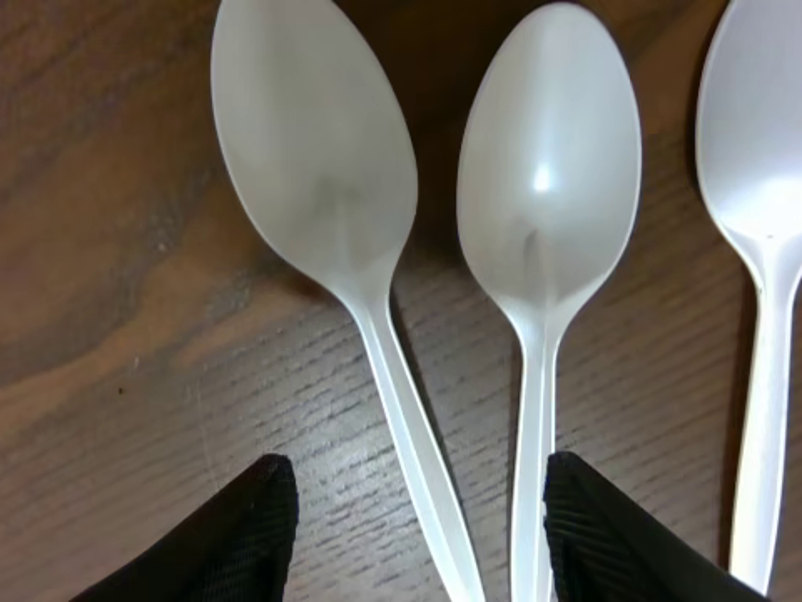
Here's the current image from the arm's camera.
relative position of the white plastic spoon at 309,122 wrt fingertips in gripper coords Left by 0.9 inches, then up by 2.3 inches, then forward by 1.9 inches
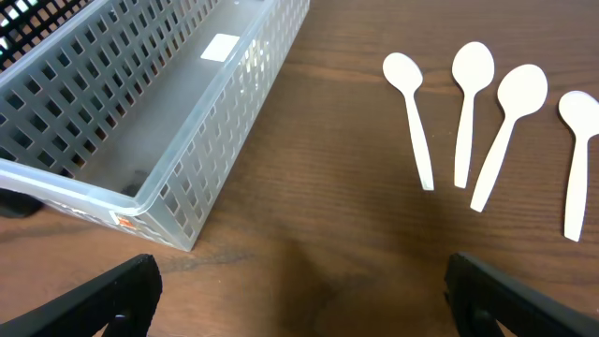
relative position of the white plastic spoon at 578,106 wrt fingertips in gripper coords Right by 9.9 inches, then up by 0.3 inches, then forward by 7.9 inches
